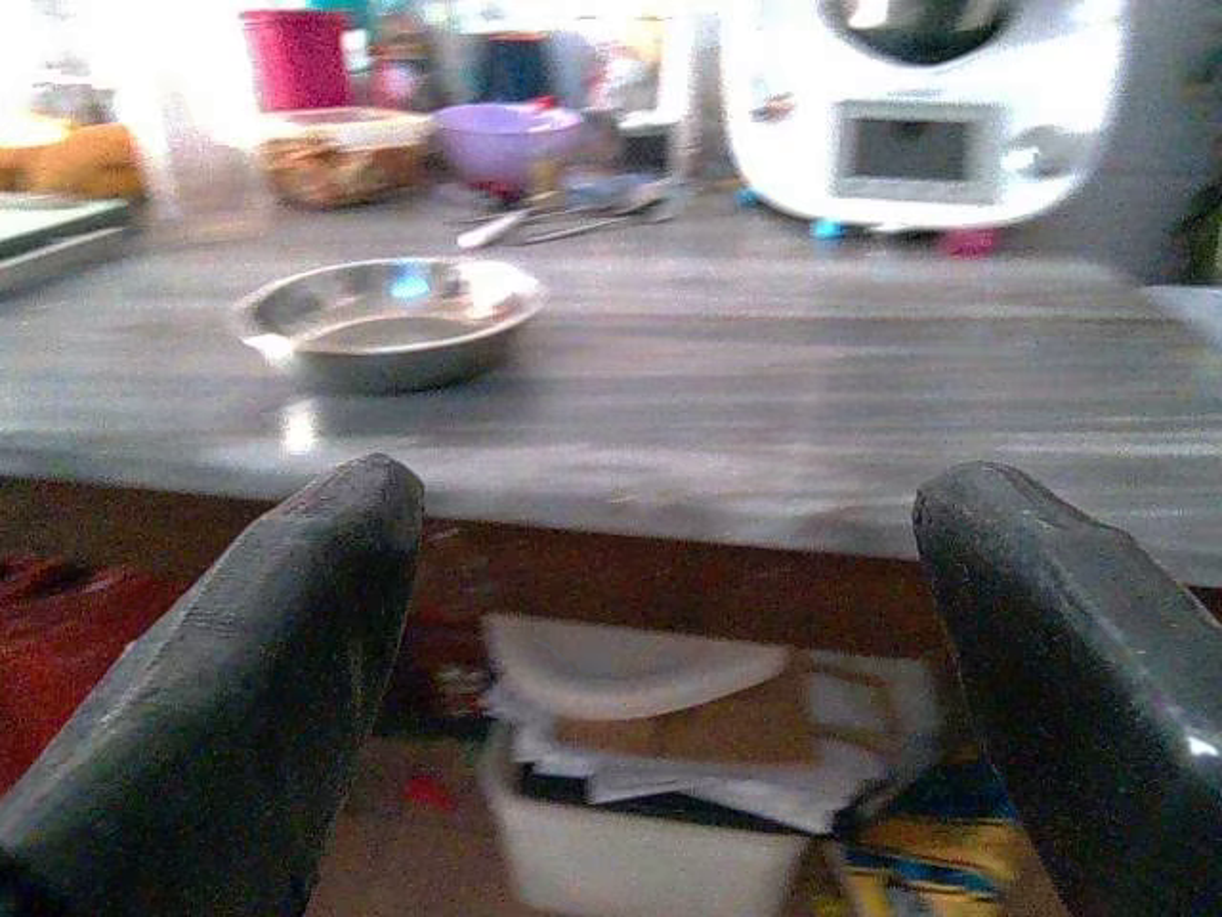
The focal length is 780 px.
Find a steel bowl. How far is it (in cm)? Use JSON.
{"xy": [396, 323], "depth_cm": 39.8}
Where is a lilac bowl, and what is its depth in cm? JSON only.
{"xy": [493, 142], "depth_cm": 72.3}
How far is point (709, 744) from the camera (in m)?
0.722
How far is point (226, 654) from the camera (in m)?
0.060
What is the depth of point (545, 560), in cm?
29.2
